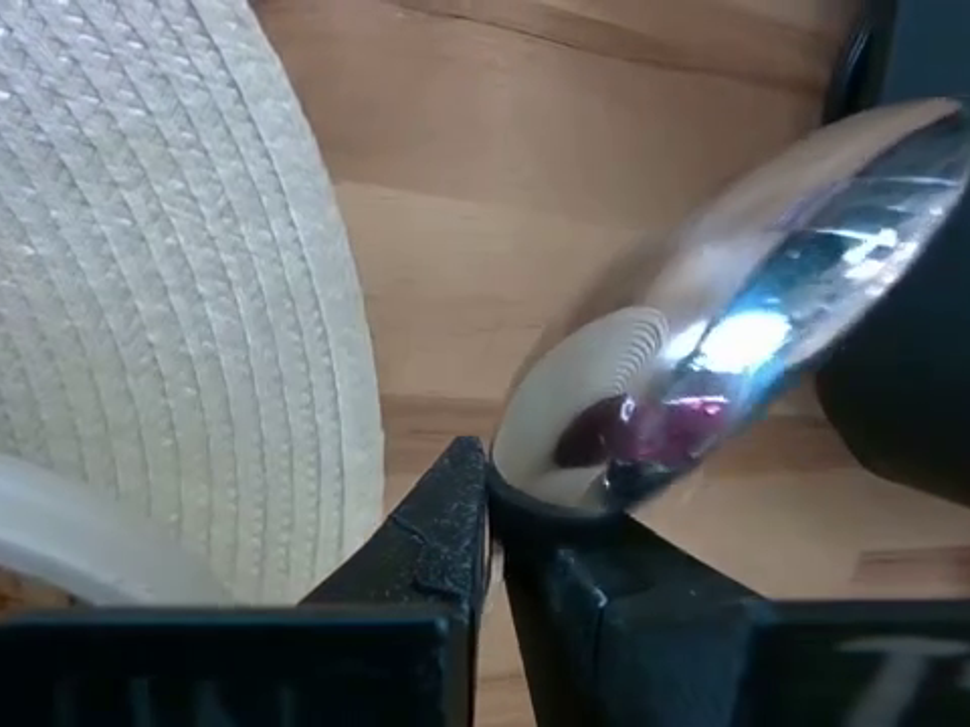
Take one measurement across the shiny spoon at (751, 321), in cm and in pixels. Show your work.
Actual span ~ 2.0 cm
Edges: (673, 238), (797, 371)
Span in the image = sqrt((797 - 673)**2 + (371 - 238)**2) = 182 px
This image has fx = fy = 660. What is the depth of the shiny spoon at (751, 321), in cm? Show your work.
Depth = focal length * actual span / span in the image = 660 * 2.0 / 182 = 7.3 cm
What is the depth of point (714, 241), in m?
0.07
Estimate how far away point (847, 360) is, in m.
0.17
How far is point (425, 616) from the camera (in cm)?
3.5
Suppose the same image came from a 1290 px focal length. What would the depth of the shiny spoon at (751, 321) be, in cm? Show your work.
Depth = focal length * actual span / span in the image = 1290 * 2.0 / 182 = 14.2 cm
